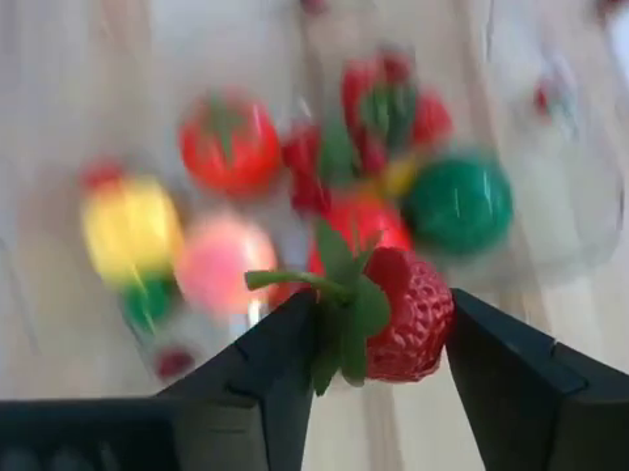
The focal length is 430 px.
(1) Would you say point <294, 174> lies more than 0.1 meters from where the camera is?
Solution: yes
(2) From the viewpoint of this shot, is the red toy strawberry at <395, 314> under 0.16 meters away?
Solution: yes
(3) What distance separates point <294, 174> from point <295, 118>? Roughly is fine.
Solution: Somewhere around 0.05 meters.
(4) Could you tell me how far apart the red toy strawberry at <395, 314> and point <516, 69> really are? Roughly is fine.
Solution: Somewhere around 0.26 meters.
(5) At what distance from the camera does point <516, 69> appear? Roughly is fine.
Solution: Point <516, 69> sits about 0.28 meters away.
(6) What's the extra depth of point <265, 304> beyond point <579, 364>? Roughly is fine.
Solution: That's about 0.17 meters.
(7) Can you tell how far point <41, 233> is from the camera? Roughly is fine.
Solution: About 0.28 meters.
